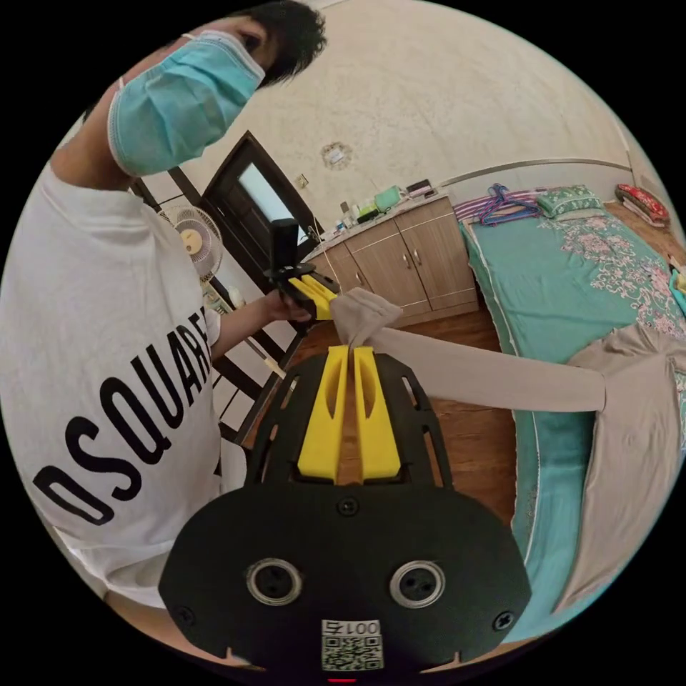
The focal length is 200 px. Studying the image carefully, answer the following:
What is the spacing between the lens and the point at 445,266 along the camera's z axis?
116.7 centimetres

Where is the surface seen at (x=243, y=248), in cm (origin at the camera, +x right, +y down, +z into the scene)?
(-113.7, -113.7, 192.1)

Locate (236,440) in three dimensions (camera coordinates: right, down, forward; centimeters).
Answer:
(-103.7, 86.3, 165.7)

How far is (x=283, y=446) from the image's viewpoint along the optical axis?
0.065 m

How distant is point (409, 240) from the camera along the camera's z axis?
111.4 cm

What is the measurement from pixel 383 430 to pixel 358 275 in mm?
1457

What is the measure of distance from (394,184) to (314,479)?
5.700ft

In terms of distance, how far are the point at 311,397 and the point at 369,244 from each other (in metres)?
1.345

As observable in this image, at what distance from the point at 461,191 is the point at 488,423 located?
1.534m

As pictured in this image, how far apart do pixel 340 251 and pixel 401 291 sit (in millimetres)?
529

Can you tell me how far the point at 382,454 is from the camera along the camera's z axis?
0.207ft

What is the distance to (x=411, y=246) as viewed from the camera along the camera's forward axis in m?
1.143

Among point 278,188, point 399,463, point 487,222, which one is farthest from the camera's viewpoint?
point 278,188

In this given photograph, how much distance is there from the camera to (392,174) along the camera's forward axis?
1.123 metres

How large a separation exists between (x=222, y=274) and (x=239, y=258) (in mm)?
285

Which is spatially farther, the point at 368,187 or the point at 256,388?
the point at 256,388

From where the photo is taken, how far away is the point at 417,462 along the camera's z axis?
0.059 metres

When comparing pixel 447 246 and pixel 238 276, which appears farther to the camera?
pixel 238 276

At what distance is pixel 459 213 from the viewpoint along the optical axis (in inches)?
44.85

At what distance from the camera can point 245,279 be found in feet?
6.560

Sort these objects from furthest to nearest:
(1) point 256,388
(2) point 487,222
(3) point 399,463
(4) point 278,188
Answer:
(1) point 256,388
(4) point 278,188
(2) point 487,222
(3) point 399,463

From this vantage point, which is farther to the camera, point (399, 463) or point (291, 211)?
point (291, 211)

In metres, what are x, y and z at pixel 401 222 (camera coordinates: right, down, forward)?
(0.342, -0.766, 1.045)
